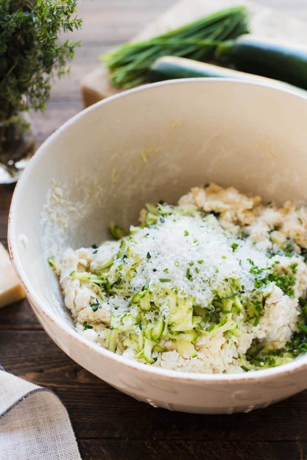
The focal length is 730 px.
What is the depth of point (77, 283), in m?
0.56
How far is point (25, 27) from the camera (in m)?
0.58
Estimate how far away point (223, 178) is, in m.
0.64
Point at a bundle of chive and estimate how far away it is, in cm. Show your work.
Position in the image: (177, 45)
Edges: (110, 71), (246, 17)
Size in the image = √((246 − 110)² + (71 − 17)²) = 146 px
Real size ≈ 15.0 cm
Distance from the camera = focal length × real size / size in the image = 730 × 15.0 / 146 = 75.0 cm
